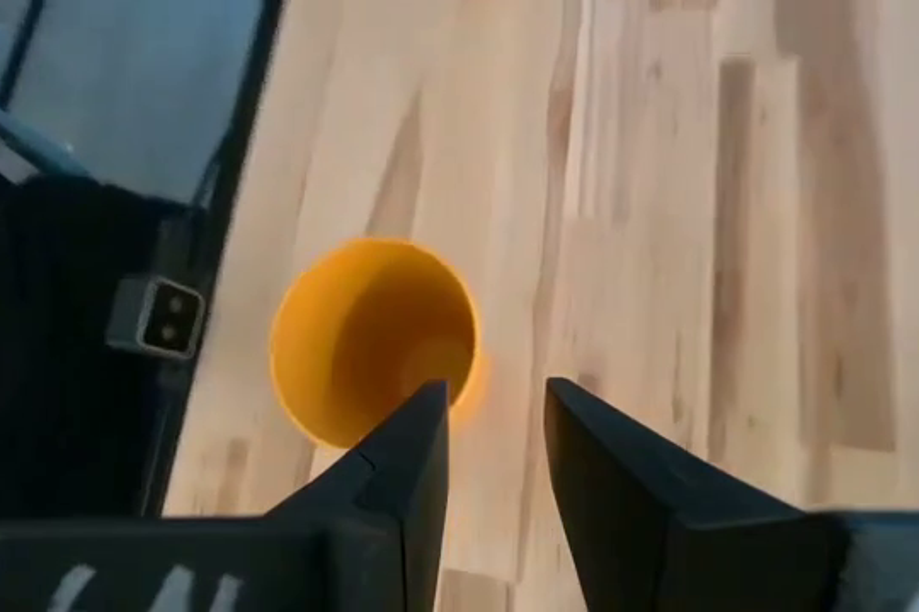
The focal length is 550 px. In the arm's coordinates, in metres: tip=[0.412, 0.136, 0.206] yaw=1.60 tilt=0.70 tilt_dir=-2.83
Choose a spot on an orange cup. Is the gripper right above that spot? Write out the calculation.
Orange cup: pixel (375, 332)
Spot straight below the gripper: (555, 453)
Error right in the picture ≈ -0.085 m
Error up in the picture ≈ 0.059 m
Picture right, in the arm's axes = (cos(yaw), sin(yaw)) = (cos(1.60), sin(1.60)) = (-0.029, 1.000)
Picture up, in the arm's axes = (-sin(yaw), cos(yaw)) = (-1.000, -0.029)
Move = error right * picture right + error up * picture up = -0.085 * (-0.029, 1.000) + 0.059 * (-1.000, -0.029) = (-0.057, -0.087) m
New position = tip + move = (0.412, 0.136) + (-0.057, -0.087) = (0.355, 0.049) m
Distance to move = sqrt((-0.057)^2 + (-0.087)^2) = 0.104 m
Lined up (within 0.02 m)? 0.104 >= 0.02, so no
